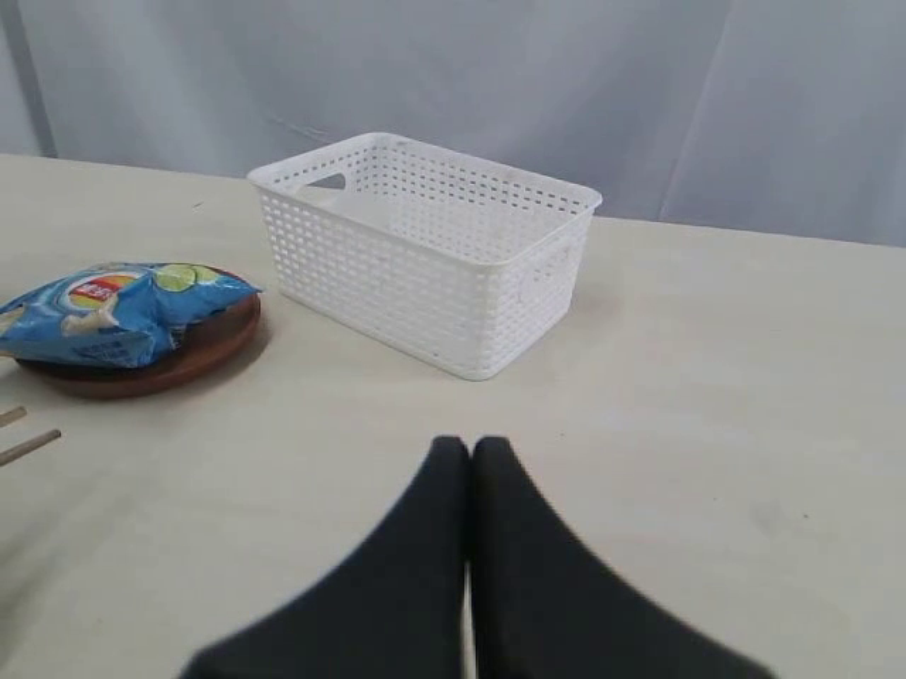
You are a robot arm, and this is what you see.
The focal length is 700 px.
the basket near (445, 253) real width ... 9.0 in
